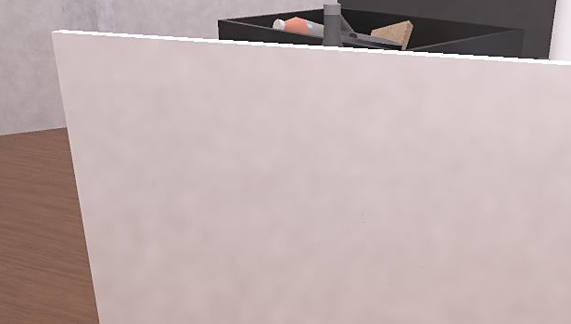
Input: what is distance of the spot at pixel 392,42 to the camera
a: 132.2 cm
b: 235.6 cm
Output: a
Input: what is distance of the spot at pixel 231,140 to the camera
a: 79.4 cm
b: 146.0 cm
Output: a
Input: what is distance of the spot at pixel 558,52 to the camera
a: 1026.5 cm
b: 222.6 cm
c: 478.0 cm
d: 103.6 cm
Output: d
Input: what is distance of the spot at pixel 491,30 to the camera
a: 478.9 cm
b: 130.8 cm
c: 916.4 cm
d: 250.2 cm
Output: b
